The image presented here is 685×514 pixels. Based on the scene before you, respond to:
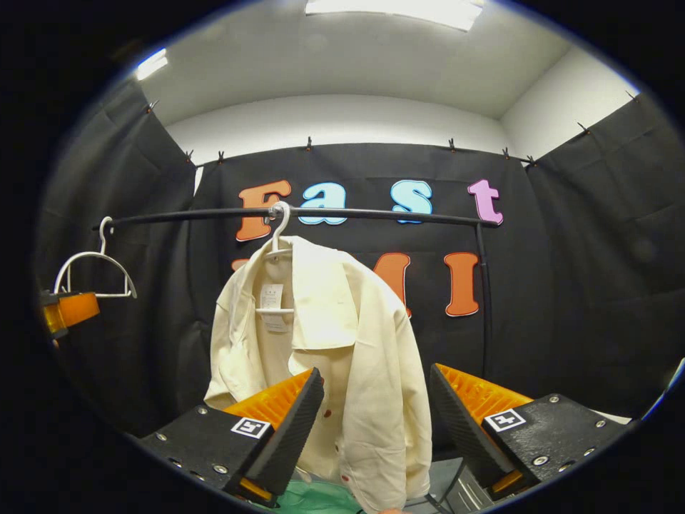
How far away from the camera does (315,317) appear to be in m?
0.234

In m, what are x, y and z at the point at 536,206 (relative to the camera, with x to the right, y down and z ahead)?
(1.150, -0.361, 0.971)

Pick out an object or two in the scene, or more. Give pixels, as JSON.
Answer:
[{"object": "white hanger", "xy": [279, 228]}]

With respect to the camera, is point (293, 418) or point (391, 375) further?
point (391, 375)

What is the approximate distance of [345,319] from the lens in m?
0.236

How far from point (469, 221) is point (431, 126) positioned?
2.141 m

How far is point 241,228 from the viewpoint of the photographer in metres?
1.052

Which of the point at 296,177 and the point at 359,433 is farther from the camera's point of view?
the point at 296,177

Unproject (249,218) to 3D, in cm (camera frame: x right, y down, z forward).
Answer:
(-46.6, -21.5, 105.9)

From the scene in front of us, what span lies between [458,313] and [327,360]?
871mm

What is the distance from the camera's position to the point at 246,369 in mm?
287

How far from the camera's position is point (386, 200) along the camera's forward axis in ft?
3.414

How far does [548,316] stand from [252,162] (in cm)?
193.2

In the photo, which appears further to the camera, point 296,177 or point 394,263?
point 296,177

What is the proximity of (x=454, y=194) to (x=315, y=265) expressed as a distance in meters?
1.039

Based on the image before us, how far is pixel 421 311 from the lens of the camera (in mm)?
916

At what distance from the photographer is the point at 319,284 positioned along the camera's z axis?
254 millimetres

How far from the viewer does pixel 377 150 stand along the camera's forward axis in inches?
44.75
